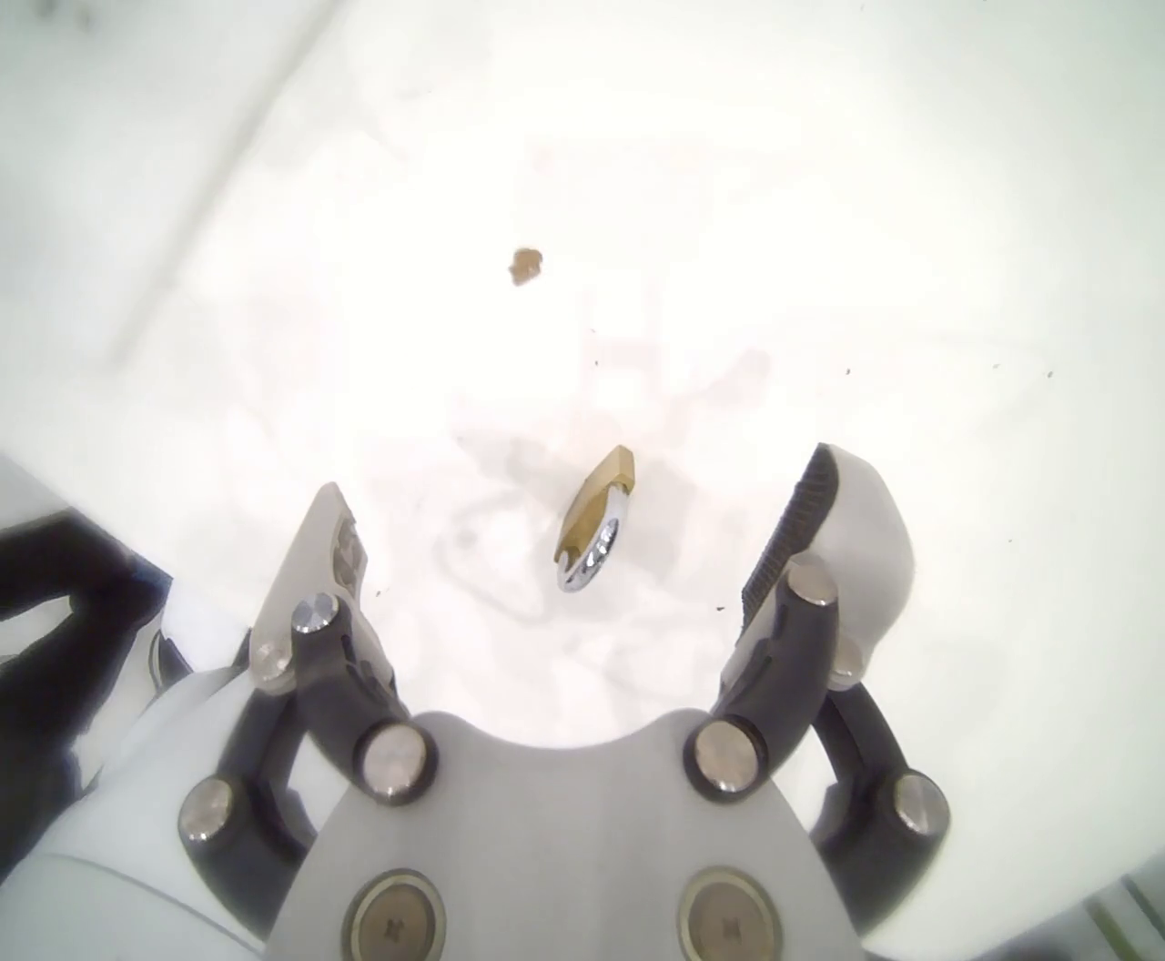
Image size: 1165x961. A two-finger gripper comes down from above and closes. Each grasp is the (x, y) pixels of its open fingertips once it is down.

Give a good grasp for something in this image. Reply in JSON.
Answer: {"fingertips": [[559, 494], [626, 545]]}

